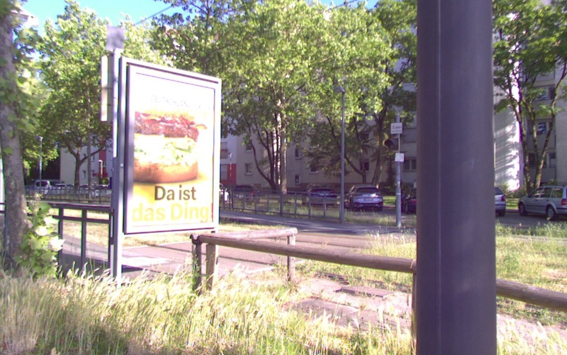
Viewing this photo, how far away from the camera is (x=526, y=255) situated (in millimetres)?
9042

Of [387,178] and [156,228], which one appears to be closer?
[156,228]

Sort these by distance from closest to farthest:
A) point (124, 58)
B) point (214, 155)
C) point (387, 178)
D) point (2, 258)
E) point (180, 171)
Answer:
1. point (124, 58)
2. point (180, 171)
3. point (214, 155)
4. point (2, 258)
5. point (387, 178)

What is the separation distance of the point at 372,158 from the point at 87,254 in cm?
3623

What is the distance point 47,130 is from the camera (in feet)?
150

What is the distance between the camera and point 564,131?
38.5 metres

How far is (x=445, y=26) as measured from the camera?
1.97m

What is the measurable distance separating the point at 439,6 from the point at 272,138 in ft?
144

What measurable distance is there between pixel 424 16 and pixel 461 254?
7.72m

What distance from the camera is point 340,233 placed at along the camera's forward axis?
1389 cm

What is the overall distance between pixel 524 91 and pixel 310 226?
79.8 ft

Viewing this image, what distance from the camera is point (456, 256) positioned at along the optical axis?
8.59 m

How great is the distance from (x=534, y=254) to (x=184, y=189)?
6942 mm

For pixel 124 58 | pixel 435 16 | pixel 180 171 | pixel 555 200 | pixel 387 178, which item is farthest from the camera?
pixel 387 178

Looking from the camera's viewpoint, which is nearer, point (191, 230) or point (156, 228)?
point (156, 228)

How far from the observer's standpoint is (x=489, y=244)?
10568 mm

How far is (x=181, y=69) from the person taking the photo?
5.89 m

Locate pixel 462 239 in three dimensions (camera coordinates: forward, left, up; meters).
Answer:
(11.26, -4.22, -1.41)

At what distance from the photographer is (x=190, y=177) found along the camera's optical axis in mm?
5992

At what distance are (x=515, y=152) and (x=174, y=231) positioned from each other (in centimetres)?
3689

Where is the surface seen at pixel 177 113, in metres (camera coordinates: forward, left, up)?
(5.83, 1.30, 0.76)

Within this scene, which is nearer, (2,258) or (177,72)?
(177,72)

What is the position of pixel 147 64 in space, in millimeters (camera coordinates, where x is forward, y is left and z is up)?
(5519, 1588, 1280)
